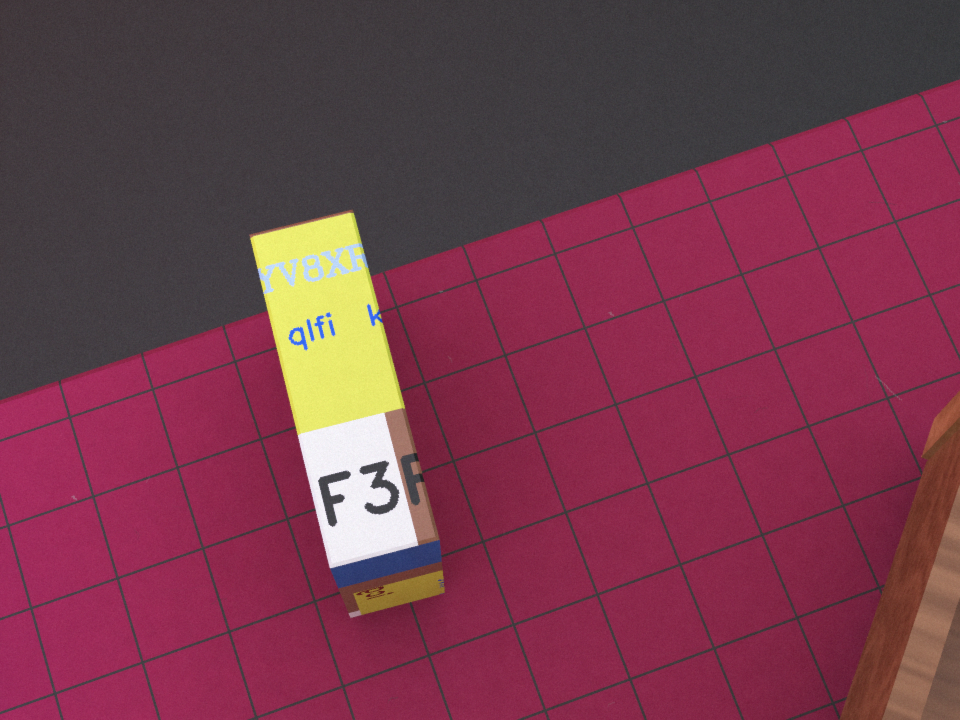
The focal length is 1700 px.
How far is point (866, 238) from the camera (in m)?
0.499
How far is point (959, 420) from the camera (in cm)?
42.8
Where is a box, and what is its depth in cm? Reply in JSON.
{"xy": [349, 414], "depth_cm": 40.9}
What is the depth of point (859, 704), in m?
0.422
